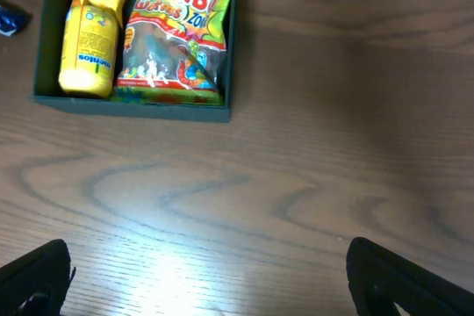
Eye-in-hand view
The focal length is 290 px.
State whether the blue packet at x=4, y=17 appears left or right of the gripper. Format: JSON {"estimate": "left"}
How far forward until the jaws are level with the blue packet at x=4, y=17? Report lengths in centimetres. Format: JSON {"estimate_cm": 31.0}
